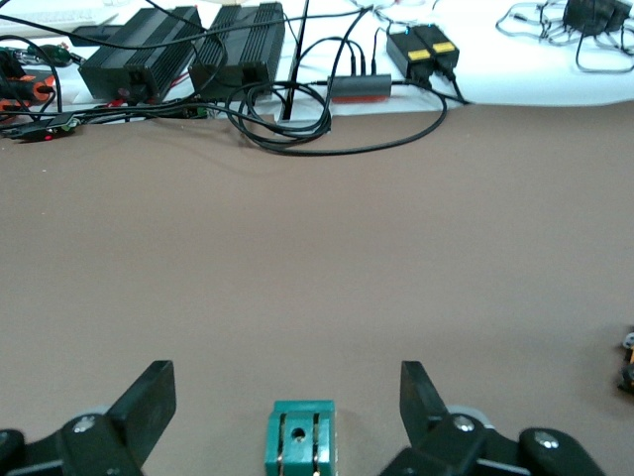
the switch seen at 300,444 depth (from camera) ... 9.2 inches.
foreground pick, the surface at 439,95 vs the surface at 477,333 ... The surface at 477,333.
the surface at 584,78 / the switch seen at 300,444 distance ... 25.3 inches.
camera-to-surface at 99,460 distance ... 3.3 inches.
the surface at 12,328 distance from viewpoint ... 14.1 inches.
